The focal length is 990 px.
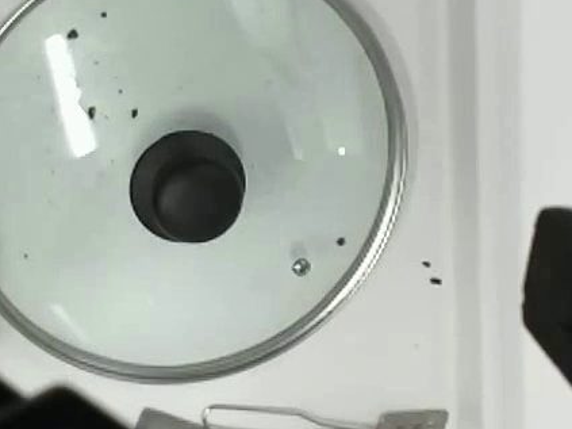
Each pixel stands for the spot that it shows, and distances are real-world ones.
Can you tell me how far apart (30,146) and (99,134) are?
1.48 inches

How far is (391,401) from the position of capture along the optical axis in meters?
0.63

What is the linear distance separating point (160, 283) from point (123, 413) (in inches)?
3.32

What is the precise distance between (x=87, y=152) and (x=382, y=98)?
0.16 meters

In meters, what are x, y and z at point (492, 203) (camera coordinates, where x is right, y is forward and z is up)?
(0.110, 0.588, 0.007)

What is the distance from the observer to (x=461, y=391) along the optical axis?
0.63 meters

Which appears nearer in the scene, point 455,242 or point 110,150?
point 110,150

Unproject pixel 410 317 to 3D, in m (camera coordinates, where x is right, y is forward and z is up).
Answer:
(0.068, 0.608, -0.058)

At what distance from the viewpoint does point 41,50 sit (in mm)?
501

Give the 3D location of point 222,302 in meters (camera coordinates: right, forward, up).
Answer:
(-0.037, 0.574, -0.050)

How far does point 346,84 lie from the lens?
55.1 cm

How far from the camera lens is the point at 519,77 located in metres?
0.57

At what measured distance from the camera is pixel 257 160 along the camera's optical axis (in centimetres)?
55.2

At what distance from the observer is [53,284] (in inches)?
21.41

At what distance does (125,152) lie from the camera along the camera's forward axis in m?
0.53

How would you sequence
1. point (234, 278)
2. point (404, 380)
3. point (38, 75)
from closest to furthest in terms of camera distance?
point (38, 75) → point (234, 278) → point (404, 380)

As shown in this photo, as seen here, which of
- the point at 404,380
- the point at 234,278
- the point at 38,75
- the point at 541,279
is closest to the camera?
the point at 541,279

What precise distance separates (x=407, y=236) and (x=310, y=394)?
0.11 metres

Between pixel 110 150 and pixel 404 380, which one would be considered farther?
pixel 404 380

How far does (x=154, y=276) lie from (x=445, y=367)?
0.18 m

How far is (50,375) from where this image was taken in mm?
564
